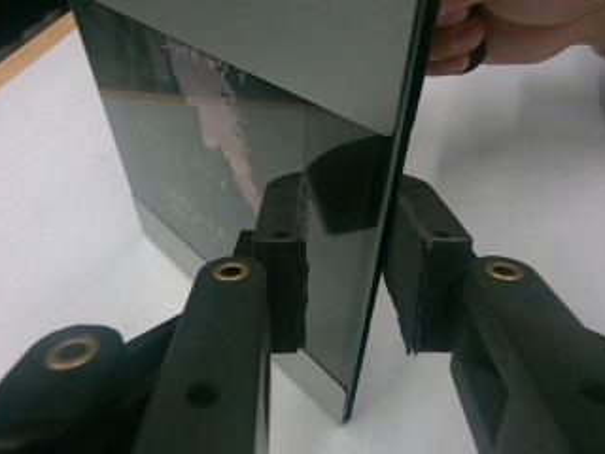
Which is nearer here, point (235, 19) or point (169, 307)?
point (235, 19)

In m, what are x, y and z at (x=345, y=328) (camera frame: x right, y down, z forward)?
(0.013, 0.030, 0.122)

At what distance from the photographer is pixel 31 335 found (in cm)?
21.7

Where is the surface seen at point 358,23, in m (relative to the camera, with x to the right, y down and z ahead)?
(0.010, -0.037, 0.074)

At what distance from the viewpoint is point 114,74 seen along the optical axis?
0.583 ft

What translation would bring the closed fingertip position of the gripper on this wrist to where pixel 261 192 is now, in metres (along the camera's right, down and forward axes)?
(-0.022, -0.006, 0.020)

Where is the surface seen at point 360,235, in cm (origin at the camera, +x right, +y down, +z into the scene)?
(1.4, 0.2, 9.6)

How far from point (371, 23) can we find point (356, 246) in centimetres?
4.8

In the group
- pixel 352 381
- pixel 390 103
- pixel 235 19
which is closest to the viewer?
pixel 390 103

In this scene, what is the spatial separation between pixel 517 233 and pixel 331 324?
0.422 ft

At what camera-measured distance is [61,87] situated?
14.83 inches

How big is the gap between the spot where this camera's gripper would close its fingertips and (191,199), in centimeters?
9.1

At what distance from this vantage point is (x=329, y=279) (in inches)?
4.52

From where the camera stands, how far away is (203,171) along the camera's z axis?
0.159 metres

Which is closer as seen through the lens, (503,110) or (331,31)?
(331,31)

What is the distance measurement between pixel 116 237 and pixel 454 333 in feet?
0.727

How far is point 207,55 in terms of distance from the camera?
112mm

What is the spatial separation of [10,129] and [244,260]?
0.362 meters

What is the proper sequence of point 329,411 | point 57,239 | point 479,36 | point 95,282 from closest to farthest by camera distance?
point 329,411, point 479,36, point 95,282, point 57,239

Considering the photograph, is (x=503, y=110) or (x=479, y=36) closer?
(x=479, y=36)

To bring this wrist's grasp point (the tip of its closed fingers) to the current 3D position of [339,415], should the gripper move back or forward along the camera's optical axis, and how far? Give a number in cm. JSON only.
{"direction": "forward", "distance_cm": 5.3}

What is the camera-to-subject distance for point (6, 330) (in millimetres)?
222

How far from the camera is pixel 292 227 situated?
8.5 centimetres

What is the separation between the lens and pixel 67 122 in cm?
33.9

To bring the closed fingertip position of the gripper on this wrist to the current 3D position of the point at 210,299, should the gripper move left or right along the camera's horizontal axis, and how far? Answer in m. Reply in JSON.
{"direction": "left", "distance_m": 0.025}

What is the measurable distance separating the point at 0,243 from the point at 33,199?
36 millimetres

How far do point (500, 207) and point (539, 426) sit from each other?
188 mm
